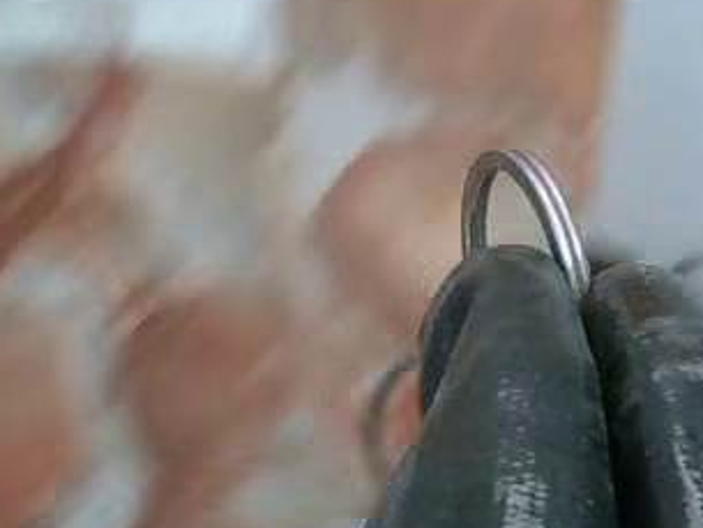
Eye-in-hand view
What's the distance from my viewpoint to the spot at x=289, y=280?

25.5 centimeters

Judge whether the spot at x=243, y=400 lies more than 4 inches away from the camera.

yes

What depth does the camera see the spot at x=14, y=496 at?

23.2 centimeters

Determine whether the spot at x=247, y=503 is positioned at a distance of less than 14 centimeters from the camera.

no

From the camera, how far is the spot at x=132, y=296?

23.1 centimeters

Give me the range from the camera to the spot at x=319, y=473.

28.3 centimeters

